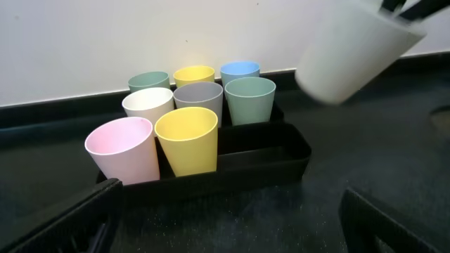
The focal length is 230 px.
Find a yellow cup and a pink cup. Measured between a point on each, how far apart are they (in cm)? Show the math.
Yellow cup: pixel (186, 126), depth: about 30.1 cm
Pink cup: pixel (119, 144), depth: about 29.6 cm
Gap across the image: about 9.0 cm
Depth gap = 30.1 - 29.6 = 0.5 cm
Straight-line distance = sqrt(gap across the image^2 + depth gap^2) = sqrt(9.0^2 + 0.5^2) = 9.0 cm
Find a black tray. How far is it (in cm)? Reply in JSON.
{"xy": [264, 150], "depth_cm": 35.0}
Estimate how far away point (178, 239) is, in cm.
23.8
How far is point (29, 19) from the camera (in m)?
0.401
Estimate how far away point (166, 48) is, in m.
0.450
